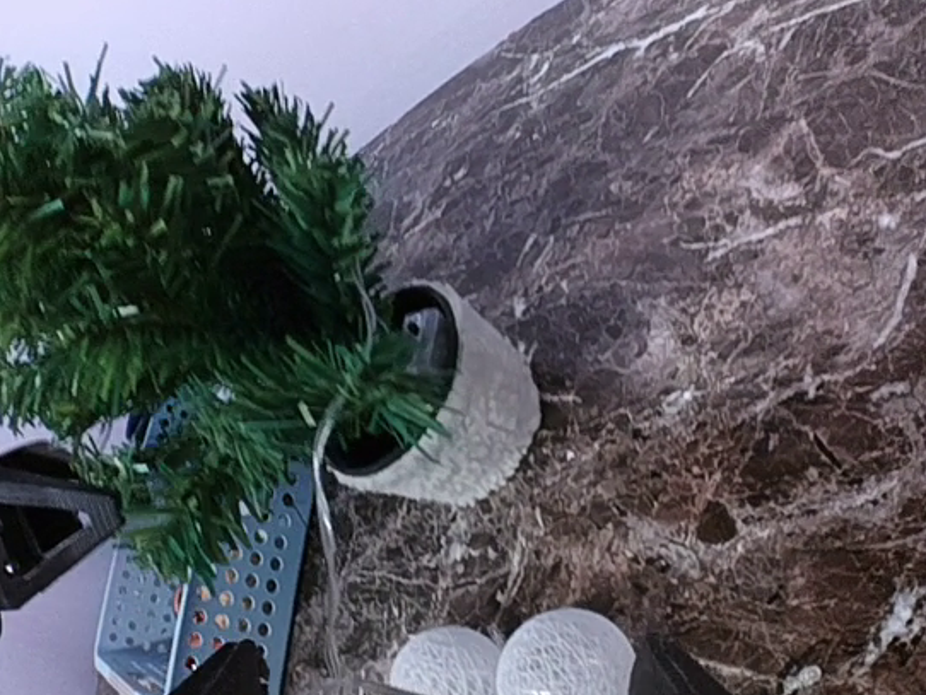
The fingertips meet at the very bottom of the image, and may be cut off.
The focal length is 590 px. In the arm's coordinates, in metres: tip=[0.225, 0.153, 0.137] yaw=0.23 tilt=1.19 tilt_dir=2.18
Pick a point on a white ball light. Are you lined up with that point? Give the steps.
White ball light: at (566, 661)
Going straight down, the gripper lands at: (706, 679)
Gap right in the image ≈ -0.035 m
Gap up in the image ≈ 0.012 m
Image right, in the arm's axes = (cos(yaw), sin(yaw)) = (cos(0.23), sin(0.23)) = (0.974, 0.228)
Image up, in the arm's axes = (-sin(yaw), cos(yaw)) = (-0.228, 0.974)
Move = gap right × image right + gap up × image up = -0.035 × (0.974, 0.228) + 0.012 × (-0.228, 0.974) = (-0.037, 0.004) m
New position = tip + move = (0.225, 0.153) + (-0.037, 0.004) = (0.188, 0.157) m
Distance to move = √((-0.037)² + 0.004²) = 0.037 m
Lined up (within 0.02 m)? 0.037 ≥ 0.02, so no
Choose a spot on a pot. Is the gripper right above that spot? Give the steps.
Pot: at (489, 414)
Going straight down, the gripper lands at: (706, 679)
Gap right in the image ≈ -0.060 m
Gap up in the image ≈ 0.117 m
Image right, in the arm's axes = (cos(yaw), sin(yaw)) = (cos(0.23), sin(0.23)) = (0.974, 0.228)
Image up, in the arm's axes = (-sin(yaw), cos(yaw)) = (-0.228, 0.974)
Move = gap right × image right + gap up × image up = -0.060 × (0.974, 0.228) + 0.117 × (-0.228, 0.974) = (-0.085, 0.100) m
New position = tip + move = (0.225, 0.153) + (-0.085, 0.100) = (0.140, 0.253) m
Distance to move = √((-0.085)² + 0.100²) = 0.131 m
Lined up (within 0.02 m)? 0.131 ≥ 0.02, so no
